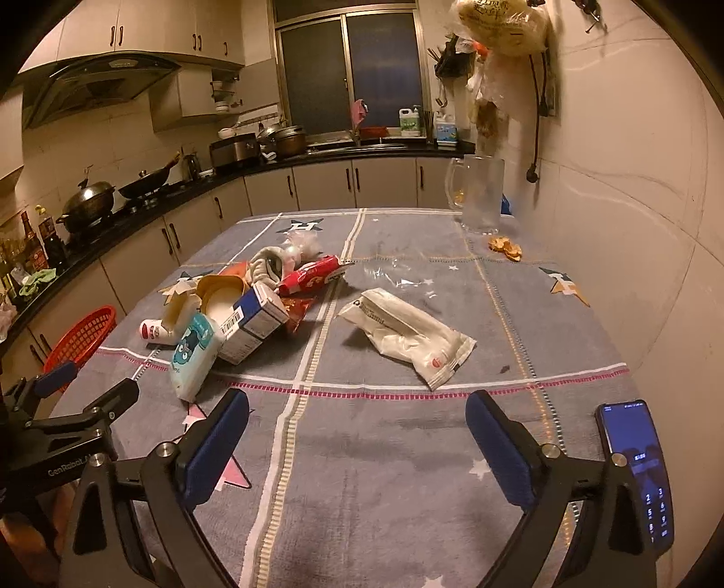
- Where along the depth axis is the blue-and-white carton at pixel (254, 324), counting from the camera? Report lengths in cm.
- It's roughly 24.0 centimeters from the lens.
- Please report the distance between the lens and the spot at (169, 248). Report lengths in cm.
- 104.5 centimeters or so.
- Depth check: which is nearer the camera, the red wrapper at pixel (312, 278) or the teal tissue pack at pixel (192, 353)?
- The teal tissue pack, I think.
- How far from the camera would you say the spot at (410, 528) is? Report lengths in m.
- Approximately 0.131 meters.
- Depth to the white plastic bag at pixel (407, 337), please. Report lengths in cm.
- Somewhere near 25.6 centimeters.
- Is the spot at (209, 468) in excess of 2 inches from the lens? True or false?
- True.
